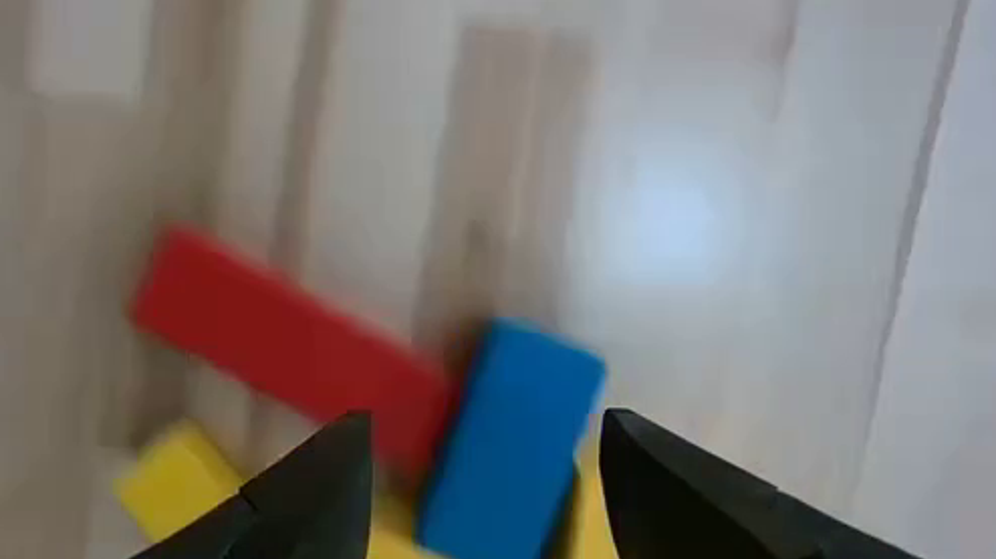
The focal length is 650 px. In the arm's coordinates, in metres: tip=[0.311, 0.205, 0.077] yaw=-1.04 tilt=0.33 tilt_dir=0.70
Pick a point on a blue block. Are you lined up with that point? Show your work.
Blue block: at (513, 446)
Spot straight below the gripper: (480, 401)
Offset right in the picture ~ 0.007 m
Offset up in the picture ~ -0.011 m
Picture right, in the arm's axes = (cos(yaw), sin(yaw)) = (cos(-1.04), sin(-1.04)) = (0.506, -0.862)
Picture up, in the arm's axes = (-sin(yaw), cos(yaw)) = (0.862, 0.506)
Move = offset right * picture right + offset up * picture up = 0.007 * (0.506, -0.862) + (-0.011) * (0.862, 0.506) = (-0.006, -0.012) m
Target = tip + move = (0.311, 0.205) + (-0.006, -0.012) = (0.305, 0.193) m
Distance to move = sqrt((-0.006)**2 + (-0.012)**2) = 0.013 m
Lined up (within 0.02 m)? 0.013 < 0.02, so yes
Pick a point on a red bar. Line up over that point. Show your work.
Red bar: at (281, 346)
Spot straight below the gripper: (480, 401)
Offset right in the picture ~ -0.052 m
Offset up in the picture ~ 0.012 m
Picture right, in the arm's axes = (cos(yaw), sin(yaw)) = (cos(-1.04), sin(-1.04)) = (0.506, -0.862)
Picture up, in the arm's axes = (-sin(yaw), cos(yaw)) = (0.862, 0.506)
Move = offset right * picture right + offset up * picture up = -0.052 * (0.506, -0.862) + 0.012 * (0.862, 0.506) = (-0.016, 0.051) m
Target = tip + move = (0.311, 0.205) + (-0.016, 0.051) = (0.295, 0.256) m
Distance to move = sqrt((-0.016)**2 + 0.051**2) = 0.053 m
Lined up already (within 0.02 m)? 0.053 >= 0.02, so no
